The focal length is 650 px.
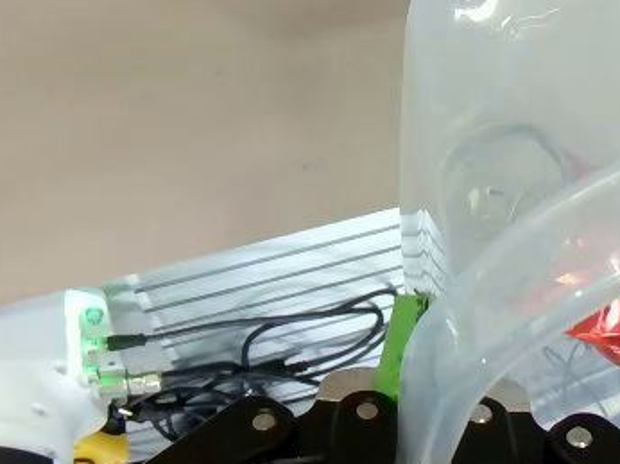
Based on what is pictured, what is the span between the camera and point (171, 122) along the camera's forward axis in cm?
29.5

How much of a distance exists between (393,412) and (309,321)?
1.788 ft

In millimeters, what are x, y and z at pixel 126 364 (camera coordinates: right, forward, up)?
(-166, 561, -119)

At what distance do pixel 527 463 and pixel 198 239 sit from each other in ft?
0.879

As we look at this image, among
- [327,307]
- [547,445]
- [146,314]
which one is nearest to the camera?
[547,445]

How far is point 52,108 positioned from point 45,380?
0.270 metres

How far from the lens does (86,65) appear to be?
265mm

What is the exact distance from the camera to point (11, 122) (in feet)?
0.901

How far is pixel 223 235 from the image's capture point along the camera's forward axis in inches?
13.95

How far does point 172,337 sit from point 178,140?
0.343m

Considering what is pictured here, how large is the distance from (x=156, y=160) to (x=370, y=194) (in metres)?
0.118

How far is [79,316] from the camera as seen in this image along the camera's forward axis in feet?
1.728

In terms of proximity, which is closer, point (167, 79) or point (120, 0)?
point (120, 0)

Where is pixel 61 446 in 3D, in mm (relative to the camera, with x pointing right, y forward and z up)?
(-190, 451, -163)

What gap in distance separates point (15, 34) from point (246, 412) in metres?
0.207

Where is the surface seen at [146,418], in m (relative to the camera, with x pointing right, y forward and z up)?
(-0.180, 0.674, -0.202)

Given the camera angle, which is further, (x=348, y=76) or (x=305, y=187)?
(x=305, y=187)

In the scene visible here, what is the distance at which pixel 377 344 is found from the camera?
2.331ft

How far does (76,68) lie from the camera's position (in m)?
0.265

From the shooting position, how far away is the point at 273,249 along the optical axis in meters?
0.582

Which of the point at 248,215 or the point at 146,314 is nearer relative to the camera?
the point at 248,215

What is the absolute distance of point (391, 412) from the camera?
11.4 centimetres

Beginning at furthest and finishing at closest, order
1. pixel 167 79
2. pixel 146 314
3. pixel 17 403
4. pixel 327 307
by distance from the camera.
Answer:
pixel 327 307, pixel 146 314, pixel 17 403, pixel 167 79
